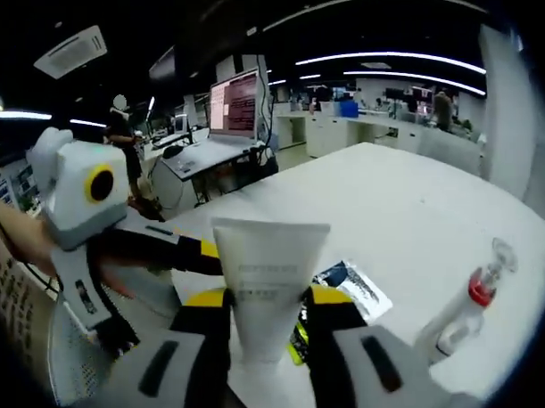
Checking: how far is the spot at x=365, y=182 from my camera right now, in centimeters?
approx. 54.5 centimeters
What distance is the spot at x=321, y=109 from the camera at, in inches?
approx. 106.4 inches
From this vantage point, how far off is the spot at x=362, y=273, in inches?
approx. 10.4 inches
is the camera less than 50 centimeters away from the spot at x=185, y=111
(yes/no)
no
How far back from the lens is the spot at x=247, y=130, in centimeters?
approx. 54.2 centimeters
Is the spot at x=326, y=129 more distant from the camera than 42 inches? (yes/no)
yes
